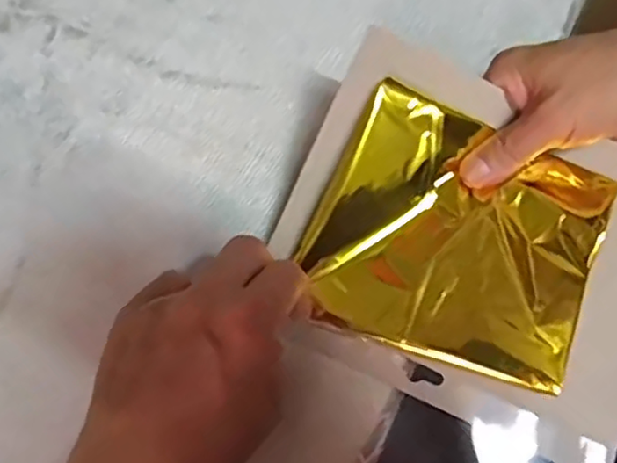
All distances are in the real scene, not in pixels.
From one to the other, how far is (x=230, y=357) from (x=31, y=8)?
312 mm

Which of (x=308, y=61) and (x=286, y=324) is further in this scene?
(x=308, y=61)

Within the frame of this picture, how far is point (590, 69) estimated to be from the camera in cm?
28.8

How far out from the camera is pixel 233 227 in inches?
14.25

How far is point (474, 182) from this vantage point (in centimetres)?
32.9

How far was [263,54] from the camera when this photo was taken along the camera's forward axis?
0.41 m

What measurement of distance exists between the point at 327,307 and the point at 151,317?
9.4cm

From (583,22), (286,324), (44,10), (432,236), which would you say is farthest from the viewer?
(583,22)

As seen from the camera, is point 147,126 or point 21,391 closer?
point 21,391

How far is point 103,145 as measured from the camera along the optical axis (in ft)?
1.27

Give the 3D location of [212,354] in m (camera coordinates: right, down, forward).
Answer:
(-0.036, 0.047, 0.240)

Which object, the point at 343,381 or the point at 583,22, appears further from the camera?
the point at 583,22

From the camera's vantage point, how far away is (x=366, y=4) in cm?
40.6

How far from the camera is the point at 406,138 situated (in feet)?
1.05

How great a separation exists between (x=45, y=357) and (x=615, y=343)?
1.134 feet

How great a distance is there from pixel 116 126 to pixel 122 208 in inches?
2.16

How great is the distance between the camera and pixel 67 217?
37.5cm

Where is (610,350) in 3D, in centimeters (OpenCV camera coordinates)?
(19.5, 7.7, 40.5)

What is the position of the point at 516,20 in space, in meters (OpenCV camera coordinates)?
(0.129, -0.131, 0.391)

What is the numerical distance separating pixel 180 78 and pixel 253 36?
55 millimetres

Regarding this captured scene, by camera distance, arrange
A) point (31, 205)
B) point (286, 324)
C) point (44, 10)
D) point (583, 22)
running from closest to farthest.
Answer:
point (286, 324) < point (31, 205) < point (44, 10) < point (583, 22)

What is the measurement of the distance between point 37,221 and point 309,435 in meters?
0.20

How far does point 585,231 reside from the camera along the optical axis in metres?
0.31
